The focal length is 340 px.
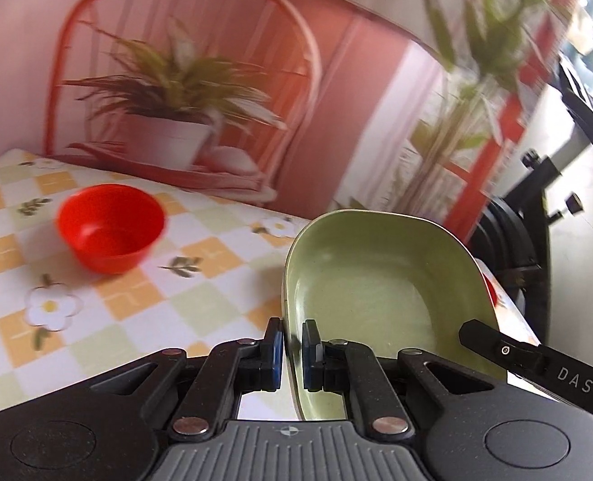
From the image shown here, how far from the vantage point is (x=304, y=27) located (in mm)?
421

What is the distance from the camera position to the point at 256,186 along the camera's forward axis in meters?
0.610

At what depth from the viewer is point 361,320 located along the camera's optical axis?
0.191 meters

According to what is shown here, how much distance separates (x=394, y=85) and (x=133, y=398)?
1.916ft

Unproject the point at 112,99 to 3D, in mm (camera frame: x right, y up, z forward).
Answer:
(-278, 216, 427)

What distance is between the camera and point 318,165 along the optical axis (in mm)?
610

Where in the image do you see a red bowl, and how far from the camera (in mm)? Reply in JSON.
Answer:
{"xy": [111, 227], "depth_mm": 350}

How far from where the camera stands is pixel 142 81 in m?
0.422

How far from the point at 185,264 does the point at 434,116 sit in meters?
0.516

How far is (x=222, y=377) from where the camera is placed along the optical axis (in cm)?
7.9

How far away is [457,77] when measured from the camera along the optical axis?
1.740ft

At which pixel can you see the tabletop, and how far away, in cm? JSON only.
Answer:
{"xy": [124, 302], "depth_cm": 29.5}

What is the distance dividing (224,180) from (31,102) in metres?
0.368

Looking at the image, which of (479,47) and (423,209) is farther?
(423,209)

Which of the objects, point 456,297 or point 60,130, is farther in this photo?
point 60,130

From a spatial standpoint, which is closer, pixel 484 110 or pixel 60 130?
pixel 60 130

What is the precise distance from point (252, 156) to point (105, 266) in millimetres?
348

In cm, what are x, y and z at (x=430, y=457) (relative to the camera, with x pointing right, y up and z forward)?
(2.4, -3.8, 4.8)

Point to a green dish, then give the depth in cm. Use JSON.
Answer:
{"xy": [382, 288], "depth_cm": 20.6}

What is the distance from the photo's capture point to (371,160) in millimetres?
622
